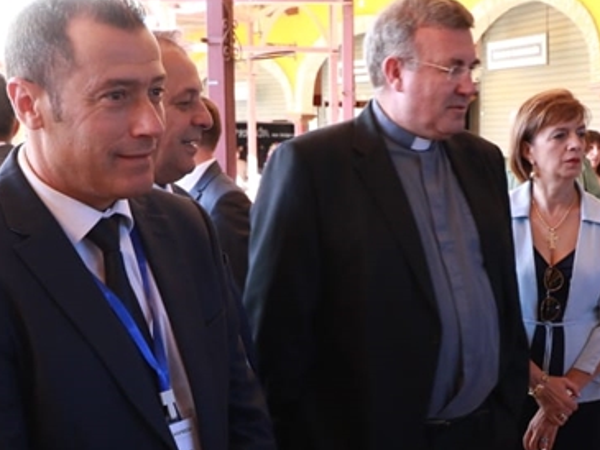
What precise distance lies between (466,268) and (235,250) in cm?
119

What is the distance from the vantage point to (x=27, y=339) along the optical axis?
1.37 m

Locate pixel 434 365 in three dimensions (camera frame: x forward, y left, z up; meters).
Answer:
(2.03, -0.28, -0.29)

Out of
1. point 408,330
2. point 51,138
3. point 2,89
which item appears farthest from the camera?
point 2,89

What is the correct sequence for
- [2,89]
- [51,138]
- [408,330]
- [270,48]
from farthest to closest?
[270,48], [2,89], [408,330], [51,138]

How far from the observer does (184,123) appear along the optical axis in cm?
266

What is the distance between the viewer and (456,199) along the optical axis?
218 cm

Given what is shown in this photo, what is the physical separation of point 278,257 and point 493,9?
13064 millimetres

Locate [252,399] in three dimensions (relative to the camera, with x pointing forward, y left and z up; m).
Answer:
(1.73, 0.08, -0.31)

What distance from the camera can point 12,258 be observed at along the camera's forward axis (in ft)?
4.59

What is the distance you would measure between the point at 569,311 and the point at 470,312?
2.45ft

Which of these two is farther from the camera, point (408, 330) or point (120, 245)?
point (408, 330)

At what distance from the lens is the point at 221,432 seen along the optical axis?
1.54 metres

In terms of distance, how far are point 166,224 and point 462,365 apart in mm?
767

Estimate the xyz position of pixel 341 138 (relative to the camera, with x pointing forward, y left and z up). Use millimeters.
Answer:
(2126, -91, 182)

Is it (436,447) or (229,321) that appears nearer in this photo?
(229,321)

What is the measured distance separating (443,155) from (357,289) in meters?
0.40

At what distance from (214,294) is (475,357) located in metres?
0.69

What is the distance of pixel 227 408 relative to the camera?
1618 millimetres

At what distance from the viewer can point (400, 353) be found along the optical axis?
2005 mm

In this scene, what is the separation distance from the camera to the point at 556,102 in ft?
9.07

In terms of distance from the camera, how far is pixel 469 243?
7.05 ft
